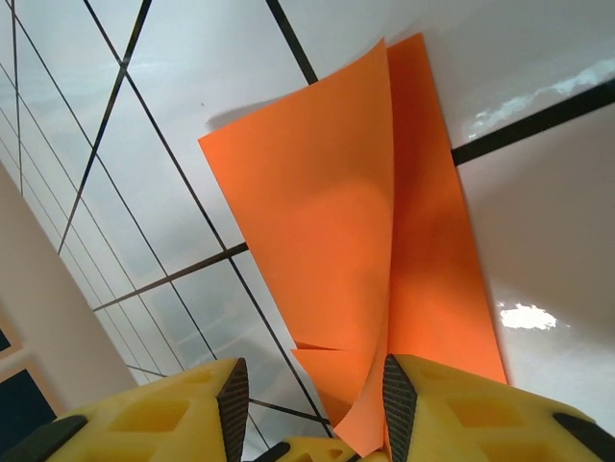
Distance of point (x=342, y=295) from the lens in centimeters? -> 13.7 cm
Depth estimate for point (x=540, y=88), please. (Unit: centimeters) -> 7.1 cm
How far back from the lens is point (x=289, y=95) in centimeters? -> 11.4 cm
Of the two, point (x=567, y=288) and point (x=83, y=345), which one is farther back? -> Point (x=83, y=345)
